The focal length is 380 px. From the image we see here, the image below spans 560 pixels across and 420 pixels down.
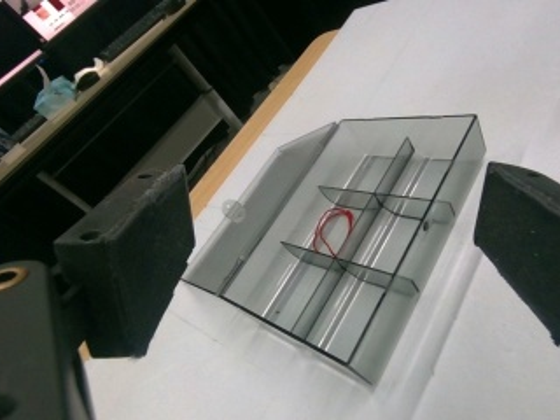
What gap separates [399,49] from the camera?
46.5cm

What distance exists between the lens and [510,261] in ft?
0.286

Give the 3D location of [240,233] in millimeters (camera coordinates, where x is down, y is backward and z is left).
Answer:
(24, -388, 39)

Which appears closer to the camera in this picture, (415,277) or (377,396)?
(377,396)

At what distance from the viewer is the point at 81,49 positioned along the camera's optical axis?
60.75 inches

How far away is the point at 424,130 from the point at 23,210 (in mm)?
1579

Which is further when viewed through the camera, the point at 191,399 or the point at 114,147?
the point at 114,147

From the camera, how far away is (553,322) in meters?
0.074

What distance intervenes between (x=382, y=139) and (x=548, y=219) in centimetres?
25.4

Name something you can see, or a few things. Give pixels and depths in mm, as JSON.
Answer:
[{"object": "box", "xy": [342, 237], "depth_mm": 304}]

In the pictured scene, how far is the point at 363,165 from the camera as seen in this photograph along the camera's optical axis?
1.136 ft

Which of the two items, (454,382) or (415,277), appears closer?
(454,382)

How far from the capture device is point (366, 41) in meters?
0.536

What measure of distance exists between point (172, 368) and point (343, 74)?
15.78 inches

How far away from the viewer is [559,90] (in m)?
0.279

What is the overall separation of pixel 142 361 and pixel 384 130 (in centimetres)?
28.8

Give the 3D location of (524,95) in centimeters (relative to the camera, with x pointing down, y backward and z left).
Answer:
(-9.5, -29.7, -20.3)

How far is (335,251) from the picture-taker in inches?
11.77
